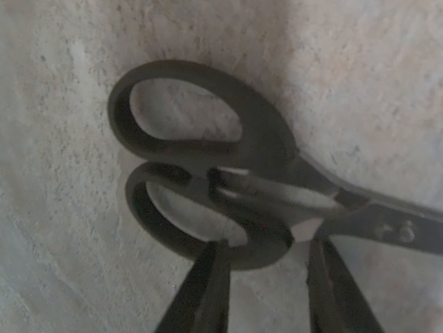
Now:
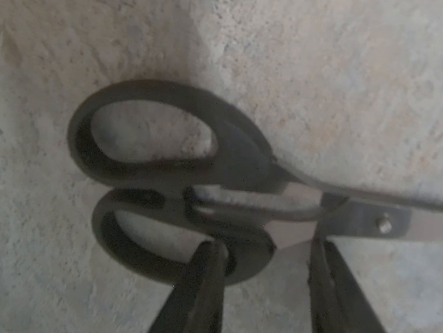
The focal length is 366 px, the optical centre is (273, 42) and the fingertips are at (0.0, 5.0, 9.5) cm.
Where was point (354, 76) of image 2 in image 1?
out of view
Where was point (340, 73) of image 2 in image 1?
out of view
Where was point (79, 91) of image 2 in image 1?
[105, 19]
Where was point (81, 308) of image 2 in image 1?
[109, 240]
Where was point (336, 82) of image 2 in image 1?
[347, 5]
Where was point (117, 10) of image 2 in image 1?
out of view
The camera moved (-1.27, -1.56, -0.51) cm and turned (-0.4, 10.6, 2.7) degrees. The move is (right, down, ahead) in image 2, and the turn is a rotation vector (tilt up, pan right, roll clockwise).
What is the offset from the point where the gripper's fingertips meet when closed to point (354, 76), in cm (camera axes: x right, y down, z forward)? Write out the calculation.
In image 1: out of view, so can't triangulate
Estimated depth ≈ 7.7 cm
Right of the camera = (x − centre x) × depth ÷ focal length = (354 − 273) × 7.7 ÷ 366 = 1.7 cm
Down from the camera = (y − centre y) × depth ÷ focal length = (76 − 42) × 7.7 ÷ 366 = 0.7 cm
From the fingertips = (right, down, depth) − fingertips = (1.7, 0.7, 7.7) − (0.0, 5.0, 9.5) = (1.7, -4.3, -1.8) cm
Between the fingers? no
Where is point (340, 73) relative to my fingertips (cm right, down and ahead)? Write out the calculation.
In image 1: out of view, so can't triangulate
Estimated depth ≈ 7.8 cm
Right of the camera = (x − centre x) × depth ÷ focal length = (340 − 273) × 7.8 ÷ 366 = 1.4 cm
Down from the camera = (y − centre y) × depth ÷ focal length = (73 − 42) × 7.8 ÷ 366 = 0.7 cm
From the fingertips = (right, down, depth) − fingertips = (1.4, 0.7, 7.8) − (0.0, 5.0, 9.5) = (1.4, -4.3, -1.7) cm
Between the fingers? no
